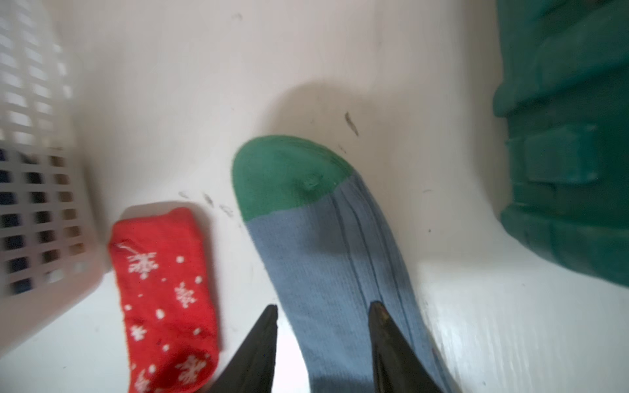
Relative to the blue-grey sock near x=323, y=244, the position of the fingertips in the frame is lower.
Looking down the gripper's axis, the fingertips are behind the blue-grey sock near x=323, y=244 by 30 millimeters.
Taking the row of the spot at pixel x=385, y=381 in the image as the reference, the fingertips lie above it.
